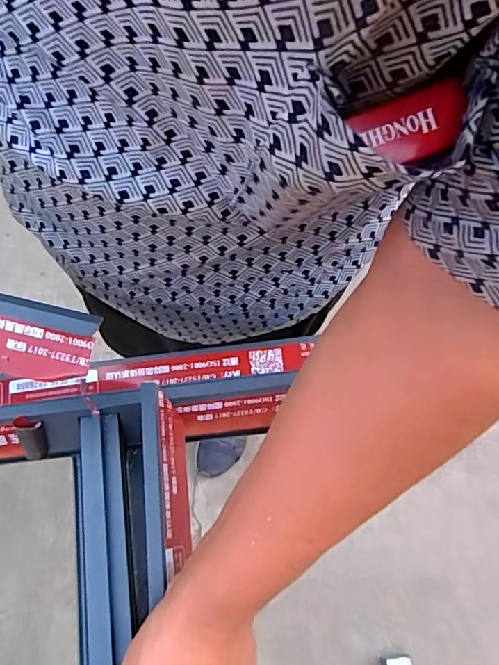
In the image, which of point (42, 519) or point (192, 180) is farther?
point (42, 519)

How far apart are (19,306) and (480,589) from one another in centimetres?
123.3

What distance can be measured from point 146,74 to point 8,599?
1.226m

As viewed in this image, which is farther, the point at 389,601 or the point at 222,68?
the point at 389,601

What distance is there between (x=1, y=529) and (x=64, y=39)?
1216 mm

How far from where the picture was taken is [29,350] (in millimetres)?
304

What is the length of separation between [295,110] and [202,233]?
0.134m

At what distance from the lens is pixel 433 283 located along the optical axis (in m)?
0.242

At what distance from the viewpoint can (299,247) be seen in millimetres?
346

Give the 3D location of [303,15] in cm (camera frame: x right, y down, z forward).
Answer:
(1.5, -9.5, 15.4)

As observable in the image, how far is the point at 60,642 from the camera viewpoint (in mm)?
1051

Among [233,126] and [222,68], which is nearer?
[222,68]

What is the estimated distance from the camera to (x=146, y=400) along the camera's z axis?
1.182ft

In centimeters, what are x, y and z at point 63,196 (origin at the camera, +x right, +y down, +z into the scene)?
(-11.2, -8.2, 28.9)

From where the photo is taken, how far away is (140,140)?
9.60 inches

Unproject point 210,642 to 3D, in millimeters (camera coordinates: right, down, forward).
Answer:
(-22, 169, 269)

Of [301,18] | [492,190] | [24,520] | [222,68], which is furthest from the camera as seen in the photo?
[24,520]

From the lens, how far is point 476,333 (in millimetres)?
235

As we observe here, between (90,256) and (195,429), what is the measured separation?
16.0cm

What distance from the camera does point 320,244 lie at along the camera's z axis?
348mm

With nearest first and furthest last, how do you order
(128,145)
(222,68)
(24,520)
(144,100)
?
(222,68)
(144,100)
(128,145)
(24,520)

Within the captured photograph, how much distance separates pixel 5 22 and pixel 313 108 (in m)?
0.139

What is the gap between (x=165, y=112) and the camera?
22.9cm
